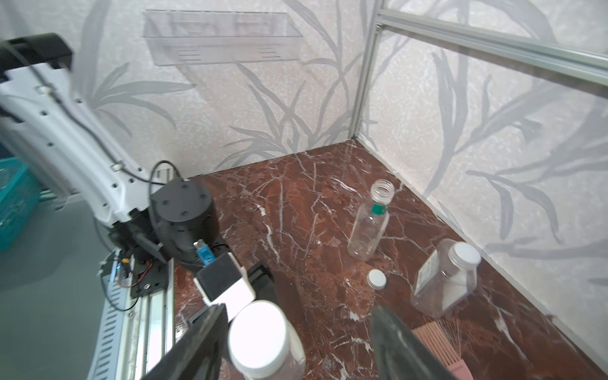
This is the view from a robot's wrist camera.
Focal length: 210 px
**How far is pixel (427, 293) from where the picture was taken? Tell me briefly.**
In camera coordinates, pixel (427, 293) has a depth of 40.5 centimeters.

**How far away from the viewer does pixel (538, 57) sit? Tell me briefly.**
The estimated depth of pixel (538, 57) from the camera is 37.2 centimeters.

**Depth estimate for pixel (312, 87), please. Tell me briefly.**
Measured from the camera, pixel (312, 87) is 75.8 centimeters away.

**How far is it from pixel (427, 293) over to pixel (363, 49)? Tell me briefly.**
In the real scene, pixel (427, 293) and pixel (363, 49) are separated by 71.9 centimeters, point to point.

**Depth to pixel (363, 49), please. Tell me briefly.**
Relative to the camera, pixel (363, 49) sits at a depth of 73.6 centimeters.

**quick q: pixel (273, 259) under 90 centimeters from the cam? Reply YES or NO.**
YES

